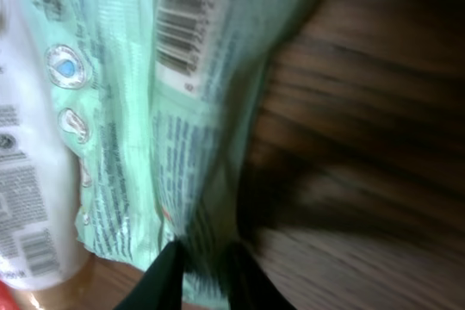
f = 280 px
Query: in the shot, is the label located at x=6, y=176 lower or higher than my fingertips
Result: higher
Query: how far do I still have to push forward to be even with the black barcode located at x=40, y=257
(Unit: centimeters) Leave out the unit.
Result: 3.4
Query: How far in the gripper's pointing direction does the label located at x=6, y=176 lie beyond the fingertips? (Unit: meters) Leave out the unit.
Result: 0.033
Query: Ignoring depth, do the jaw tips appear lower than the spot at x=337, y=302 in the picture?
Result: no
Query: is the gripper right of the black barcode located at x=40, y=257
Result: yes
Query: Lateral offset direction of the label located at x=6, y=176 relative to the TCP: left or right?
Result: left
